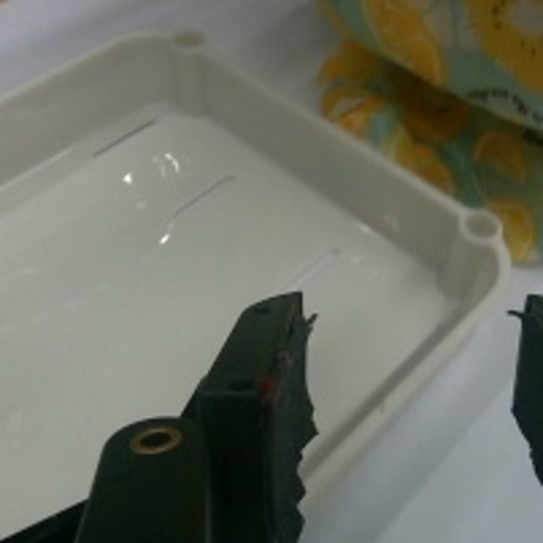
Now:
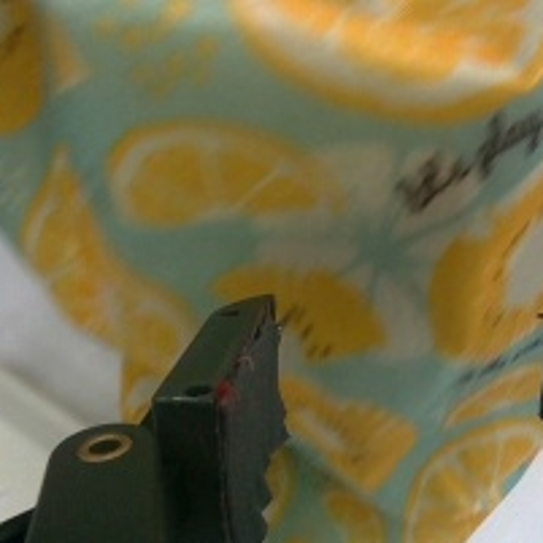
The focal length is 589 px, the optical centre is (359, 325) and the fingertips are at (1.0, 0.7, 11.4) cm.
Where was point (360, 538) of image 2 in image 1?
[515, 236]
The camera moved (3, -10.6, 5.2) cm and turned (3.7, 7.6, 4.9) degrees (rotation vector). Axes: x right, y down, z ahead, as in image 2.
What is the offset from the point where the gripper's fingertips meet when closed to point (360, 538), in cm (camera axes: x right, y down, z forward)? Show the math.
In image 1: (515, 236)
Lens distortion: small
Corrected for the turn = (515, 236) rotated by (-3.7, -7.6, -4.9) degrees = (427, 267)
Parallax in y = 267 − 538 = -271 px
Pixels from centre = 267 − 325 = -58 px
Depth = (focal length × move down − pixels from centre × move ahead) / parallax = (589 × (-10.6) − (-58) × 5.2) / (-271) = (-6243.4 − (-301.6)) / (-271) = -5941.8 / (-271) = 21.9 cm
Right of the camera = (x − centre x) × depth / focal length = (360 − 359) × 21.9 / 589 = 0.0 cm
Down from the camera = (y − centre y) × depth / focal length = (538 − 325) × 21.9 / 589 = 7.9 cm
From the fingertips = (right, down, depth) − fingertips = (0.0, 7.9, 21.9) − (1.0, 0.7, 11.4) = (-1.0, 7.2, 10.5) cm
Between the fingers? no
